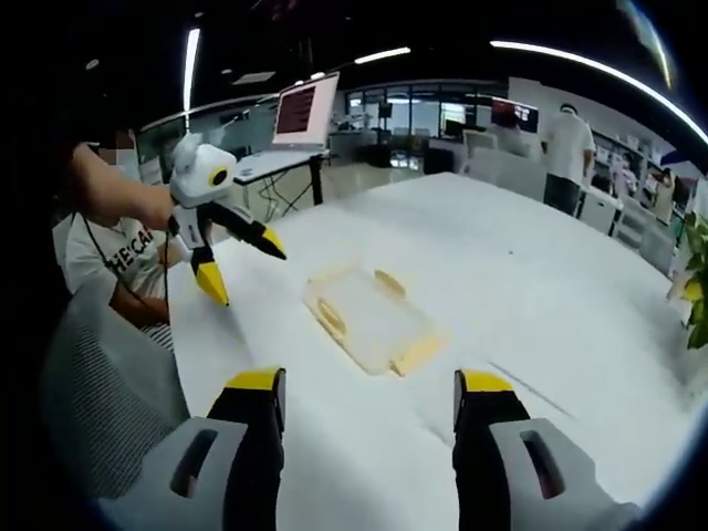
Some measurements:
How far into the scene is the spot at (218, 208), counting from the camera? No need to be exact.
Approx. 26 cm
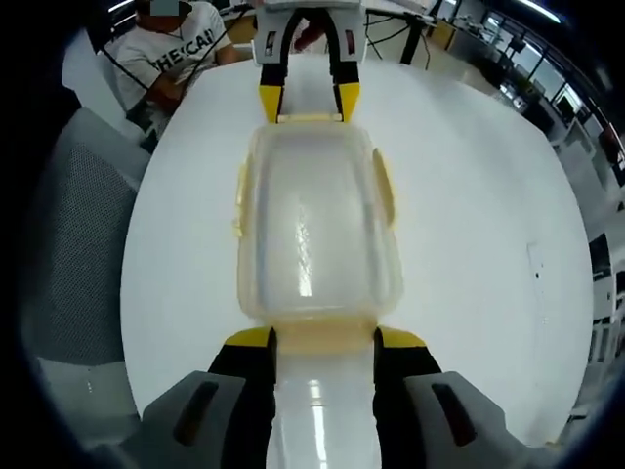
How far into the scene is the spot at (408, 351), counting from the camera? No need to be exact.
Approx. 8 cm
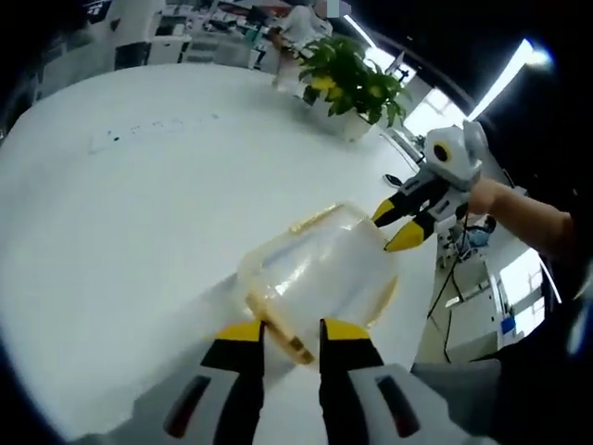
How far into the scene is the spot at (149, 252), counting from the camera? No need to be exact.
Approx. 15 cm
